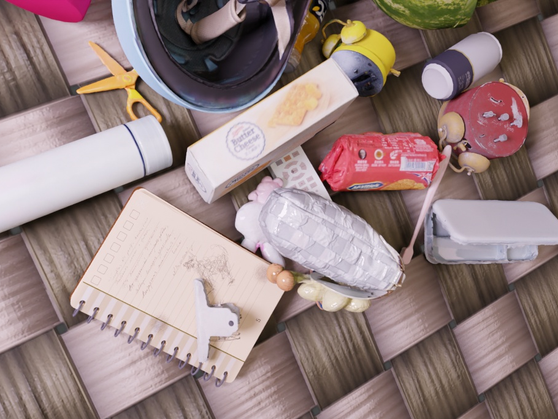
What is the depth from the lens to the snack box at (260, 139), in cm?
67.8
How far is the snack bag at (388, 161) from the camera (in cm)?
77.0
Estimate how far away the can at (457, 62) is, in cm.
83.7
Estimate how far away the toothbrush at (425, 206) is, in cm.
80.6
